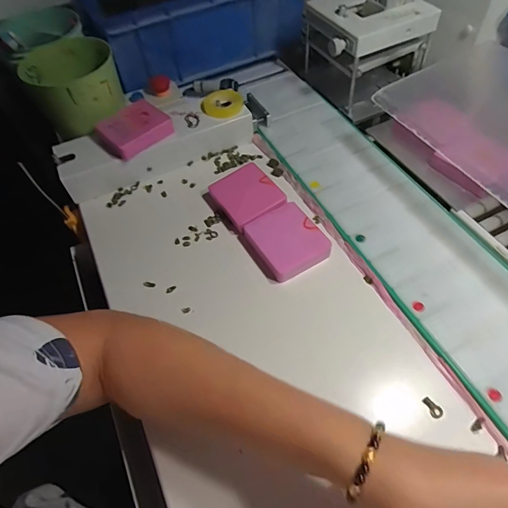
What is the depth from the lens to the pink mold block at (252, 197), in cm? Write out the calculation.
Edges: (222, 211), (271, 179)
Actual span across the view: about 7.1 cm
Span in the image = sqrt((271 - 222)^2 + (211 - 179)^2) = 59 px
Focal length: about 400 px
Distance = focal length * actual span / span in the image = 400 * 7.1 / 59 = 48.1 cm
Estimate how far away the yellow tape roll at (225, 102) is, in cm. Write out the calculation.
Edges: (200, 104), (244, 104)
Actual span across the view: about 5.9 cm
Span in the image = 244 - 200 = 44 px
Distance = focal length * actual span / span in the image = 400 * 5.9 / 44 = 53.6 cm
